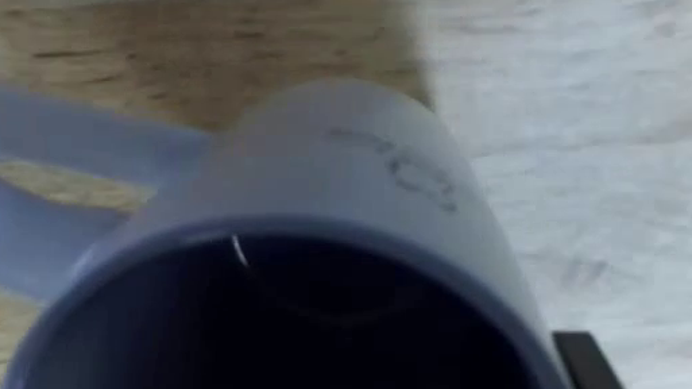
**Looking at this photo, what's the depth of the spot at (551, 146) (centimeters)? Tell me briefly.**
From the viewpoint of this photo, the spot at (551, 146) is 28.2 cm away.

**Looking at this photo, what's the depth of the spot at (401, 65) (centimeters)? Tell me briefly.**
From the viewpoint of this photo, the spot at (401, 65) is 27.3 cm away.

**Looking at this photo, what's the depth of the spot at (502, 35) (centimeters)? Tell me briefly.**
From the viewpoint of this photo, the spot at (502, 35) is 27.0 cm away.

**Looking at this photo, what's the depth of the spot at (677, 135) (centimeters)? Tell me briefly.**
From the viewpoint of this photo, the spot at (677, 135) is 28.0 cm away.

